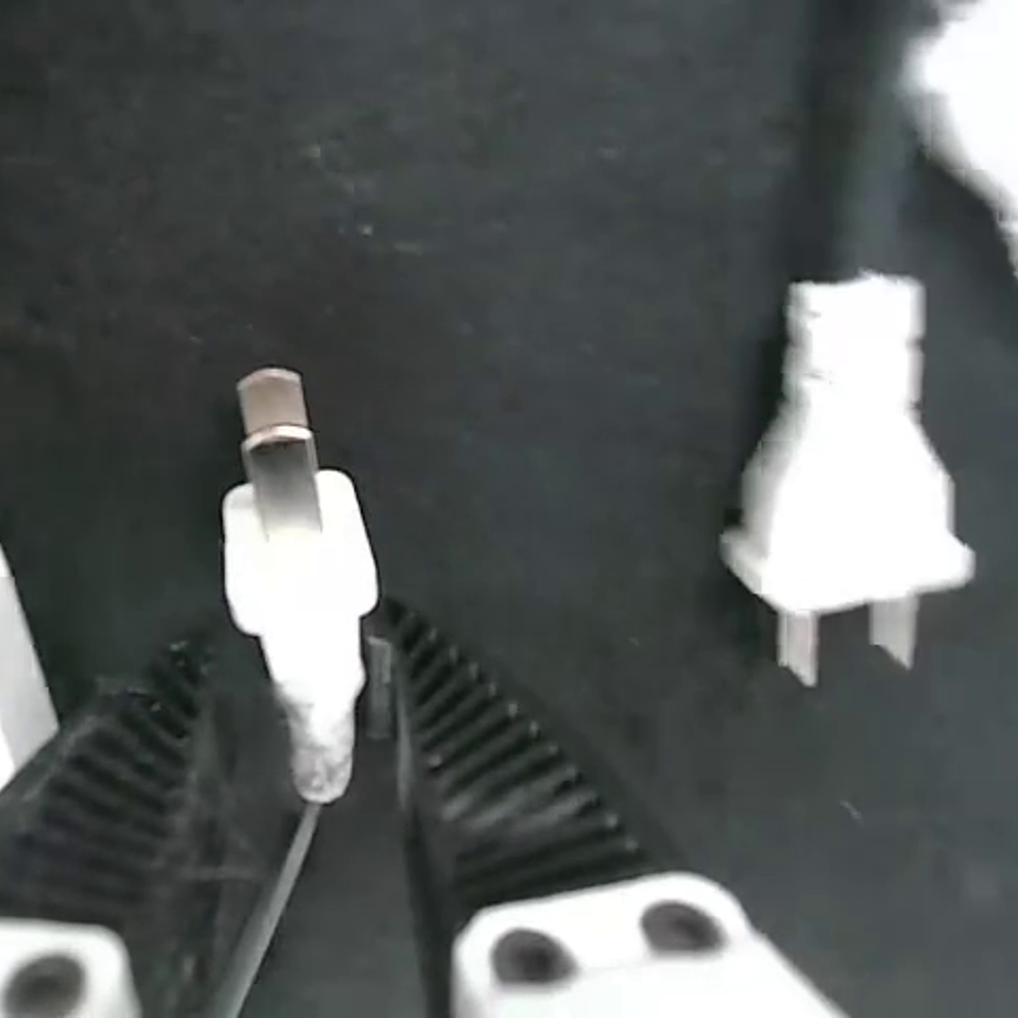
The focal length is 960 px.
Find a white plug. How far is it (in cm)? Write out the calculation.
Position in the image: (847, 493)
Endpoints: (795, 284), (857, 605)
Size in the image = √((857 − 795)² + (605 − 284)²) = 327 px
True size ≈ 4.0 cm
Depth = focal length × true size / size in the image = 960 × 4.0 / 327 = 11.7 cm
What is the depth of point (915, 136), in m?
0.10
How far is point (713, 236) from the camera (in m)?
0.11
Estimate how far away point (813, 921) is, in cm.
15.9
